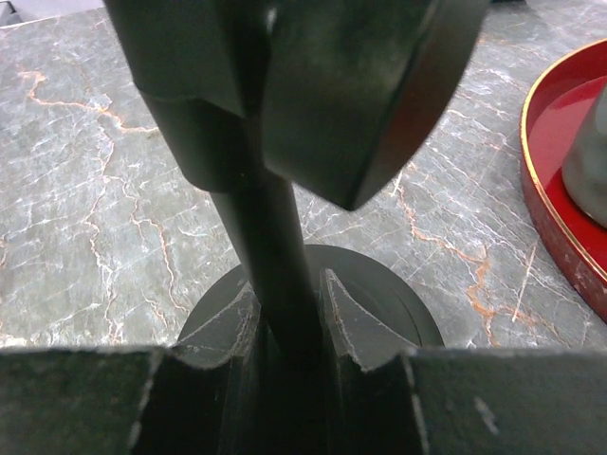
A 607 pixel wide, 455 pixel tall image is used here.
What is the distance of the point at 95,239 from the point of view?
21.1 cm

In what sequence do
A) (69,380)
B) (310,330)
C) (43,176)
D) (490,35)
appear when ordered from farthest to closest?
(490,35) > (43,176) > (310,330) > (69,380)

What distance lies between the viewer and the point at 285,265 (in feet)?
0.295

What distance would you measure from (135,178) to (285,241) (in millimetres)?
192

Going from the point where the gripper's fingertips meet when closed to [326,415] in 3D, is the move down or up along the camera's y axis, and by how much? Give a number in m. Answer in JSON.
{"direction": "down", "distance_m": 0.047}

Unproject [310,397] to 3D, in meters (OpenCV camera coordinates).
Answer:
(0.003, 0.063, 0.137)

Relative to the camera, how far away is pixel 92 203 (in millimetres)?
229

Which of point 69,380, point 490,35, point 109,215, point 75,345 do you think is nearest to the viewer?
point 69,380

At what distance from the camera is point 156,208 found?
0.223 meters

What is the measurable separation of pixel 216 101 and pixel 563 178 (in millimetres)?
212

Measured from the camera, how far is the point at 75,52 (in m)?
0.363

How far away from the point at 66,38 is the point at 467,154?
412 millimetres

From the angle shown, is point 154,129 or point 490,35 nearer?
point 154,129

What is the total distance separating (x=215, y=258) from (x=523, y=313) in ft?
0.492

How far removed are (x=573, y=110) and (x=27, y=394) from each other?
0.308m

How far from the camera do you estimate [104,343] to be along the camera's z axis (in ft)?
0.562

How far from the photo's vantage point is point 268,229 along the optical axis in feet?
0.258

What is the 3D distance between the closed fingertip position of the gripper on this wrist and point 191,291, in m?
0.065

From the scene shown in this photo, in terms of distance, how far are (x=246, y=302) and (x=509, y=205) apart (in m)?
0.166

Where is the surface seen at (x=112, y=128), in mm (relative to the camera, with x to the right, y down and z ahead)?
(-143, -75, 277)

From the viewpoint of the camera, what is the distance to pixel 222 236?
20.5cm

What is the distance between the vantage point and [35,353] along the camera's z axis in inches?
1.35

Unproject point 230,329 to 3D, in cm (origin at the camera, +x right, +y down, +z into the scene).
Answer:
(-1.7, 2.4, 8.9)

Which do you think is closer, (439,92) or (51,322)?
(439,92)

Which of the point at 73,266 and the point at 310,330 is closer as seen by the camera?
the point at 310,330

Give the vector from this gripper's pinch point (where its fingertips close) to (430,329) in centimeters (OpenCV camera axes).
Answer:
(5.7, 2.3, 0.9)

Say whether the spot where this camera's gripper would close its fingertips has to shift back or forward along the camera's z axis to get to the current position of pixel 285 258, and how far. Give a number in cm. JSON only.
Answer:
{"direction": "back", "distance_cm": 6.1}
